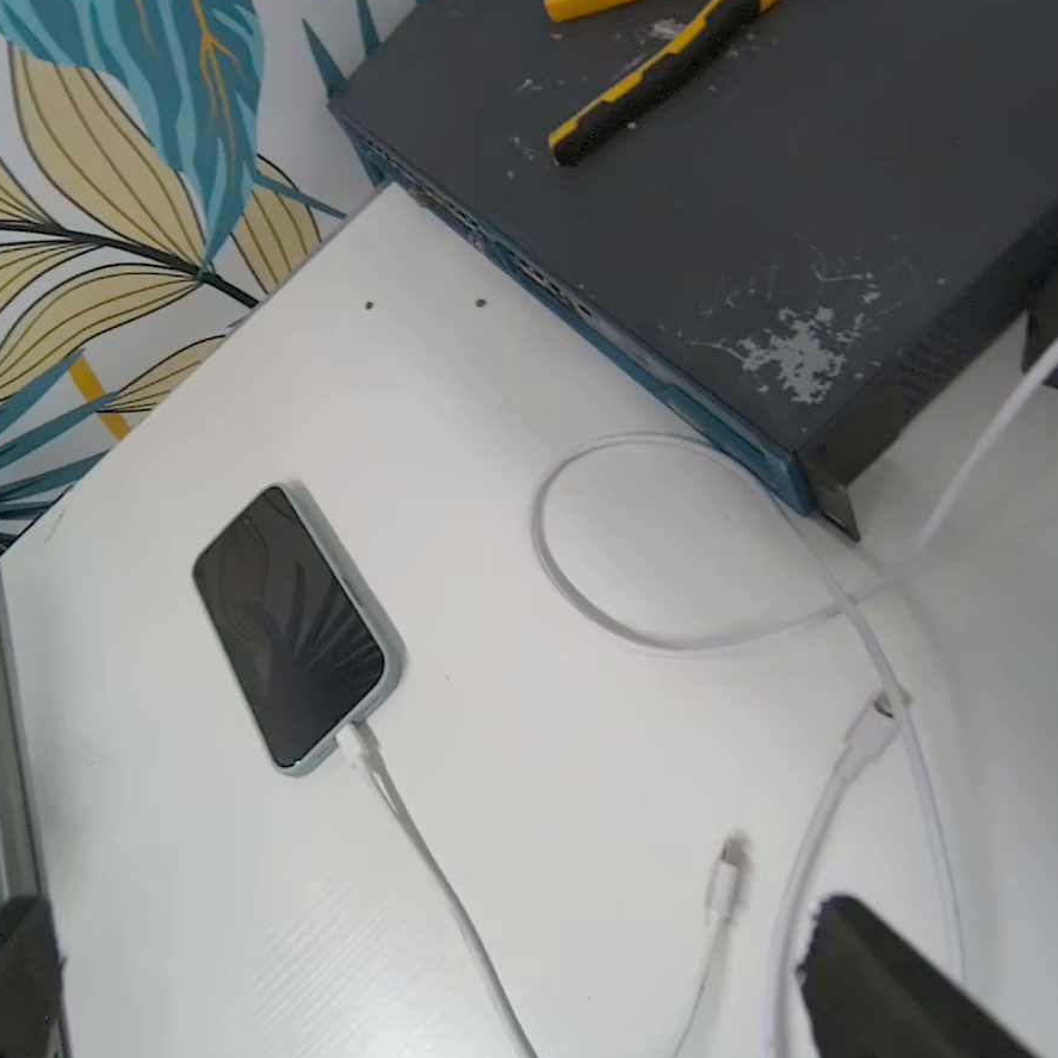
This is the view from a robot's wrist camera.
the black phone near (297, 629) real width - 8.2 centimetres
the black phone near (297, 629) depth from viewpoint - 40.2 centimetres
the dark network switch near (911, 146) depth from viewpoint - 31.2 centimetres
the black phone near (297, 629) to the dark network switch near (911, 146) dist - 33.0 centimetres
